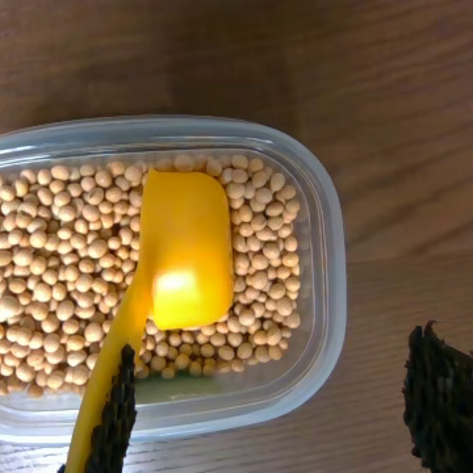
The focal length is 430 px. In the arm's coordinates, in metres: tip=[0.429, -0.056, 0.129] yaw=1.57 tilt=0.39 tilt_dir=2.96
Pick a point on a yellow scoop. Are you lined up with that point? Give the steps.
Yellow scoop: pixel (180, 288)
Where the gripper would land: (169, 321)
Gap right in the image ≈ 0.003 m
Gap up in the image ≈ 0.013 m
Image right, in the arm's axes = (cos(yaw), sin(yaw)) = (cos(1.57), sin(1.57)) = (0.001, 1.000)
Image up, in the arm's axes = (-sin(yaw), cos(yaw)) = (-1.000, 0.001)
Move = gap right × image right + gap up × image up = 0.003 × (0.001, 1.000) + 0.013 × (-1.000, 0.001) = (-0.013, 0.003) m
Target = tip + move = (0.429, -0.056) + (-0.013, 0.003) = (0.416, -0.053) m
Length of the move = √((-0.013)² + 0.003²) = 0.013 m
Lined up (within 0.02 m)? 0.013 < 0.02, so yes
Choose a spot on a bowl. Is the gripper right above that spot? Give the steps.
Bowl: pixel (189, 406)
Where the gripper would land: (169, 321)
Gap right in the image ≈ 0.008 m
Gap up in the image ≈ -0.036 m
Image right, in the arm's axes = (cos(yaw), sin(yaw)) = (cos(1.57), sin(1.57)) = (0.001, 1.000)
Image up, in the arm's axes = (-sin(yaw), cos(yaw)) = (-1.000, 0.001)
Move = gap right × image right + gap up × image up = 0.008 × (0.001, 1.000) + (-0.036) × (-1.000, 0.001) = (0.036, 0.008) m
Target = tip + move = (0.429, -0.056) + (0.036, 0.008) = (0.465, -0.048) m
Length of the move = √(0.036² + 0.008²) = 0.037 m
Lined up (within 0.02 m)? 0.037 ≥ 0.02, so no
